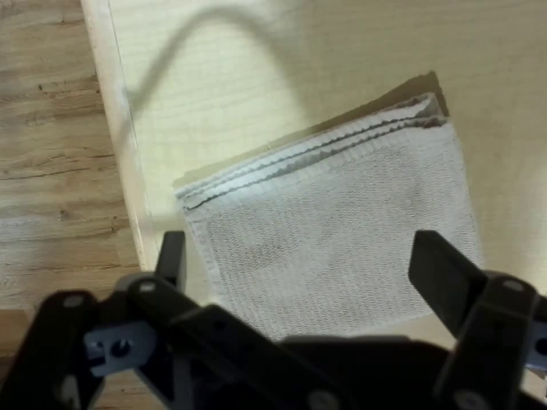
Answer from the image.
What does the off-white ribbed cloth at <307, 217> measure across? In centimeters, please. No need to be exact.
21 centimeters

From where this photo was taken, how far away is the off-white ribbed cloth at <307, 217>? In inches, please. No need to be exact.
13 inches

